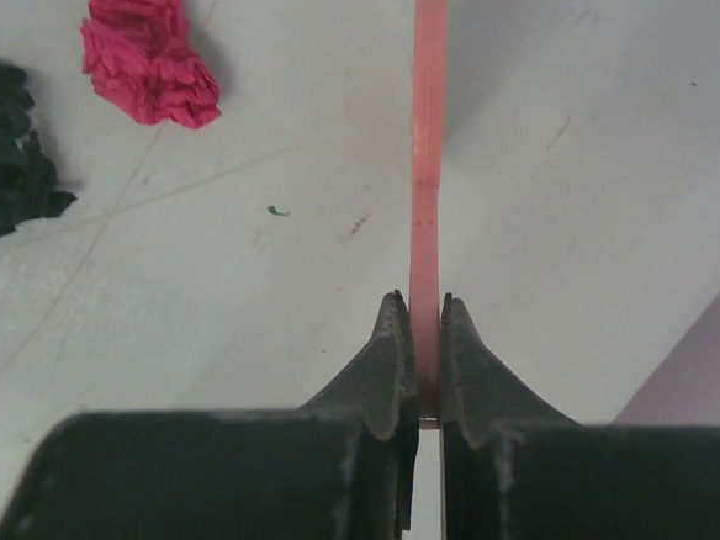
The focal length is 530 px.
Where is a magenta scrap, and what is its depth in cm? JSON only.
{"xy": [148, 52], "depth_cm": 21.7}
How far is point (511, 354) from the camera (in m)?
0.400
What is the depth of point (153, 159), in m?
0.255
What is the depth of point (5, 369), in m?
0.267
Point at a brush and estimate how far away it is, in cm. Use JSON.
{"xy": [429, 133], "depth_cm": 17.1}
